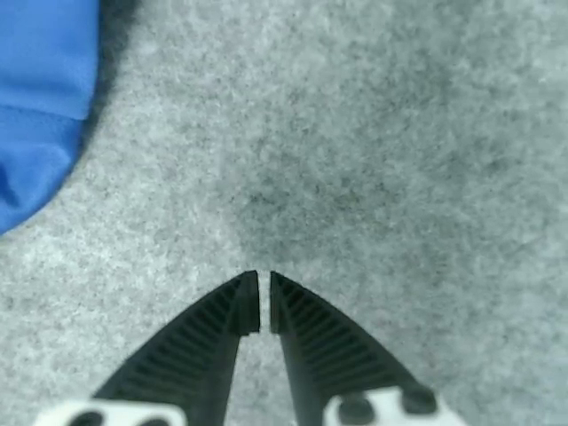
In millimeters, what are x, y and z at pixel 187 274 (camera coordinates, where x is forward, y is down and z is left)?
(136, 20, 32)

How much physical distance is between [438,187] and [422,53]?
4.3 cm

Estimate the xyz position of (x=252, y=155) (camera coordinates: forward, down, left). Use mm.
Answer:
(128, -19, 10)

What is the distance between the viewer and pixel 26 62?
9.8cm

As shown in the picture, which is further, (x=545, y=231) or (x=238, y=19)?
(x=545, y=231)

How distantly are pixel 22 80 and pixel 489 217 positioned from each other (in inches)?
5.70

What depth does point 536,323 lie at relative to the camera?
14.8 cm

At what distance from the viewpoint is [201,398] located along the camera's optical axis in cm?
7.9

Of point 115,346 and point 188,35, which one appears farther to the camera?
point 115,346

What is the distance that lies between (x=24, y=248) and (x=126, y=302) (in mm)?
36

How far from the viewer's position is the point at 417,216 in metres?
0.136

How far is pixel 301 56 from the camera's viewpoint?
12.2 cm

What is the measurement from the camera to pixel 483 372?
0.152 metres

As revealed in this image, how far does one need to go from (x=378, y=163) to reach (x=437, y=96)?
0.027 m

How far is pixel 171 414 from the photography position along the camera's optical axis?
74mm

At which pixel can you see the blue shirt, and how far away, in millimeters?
[40, 98], 103 millimeters

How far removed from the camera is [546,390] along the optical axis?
0.509 ft
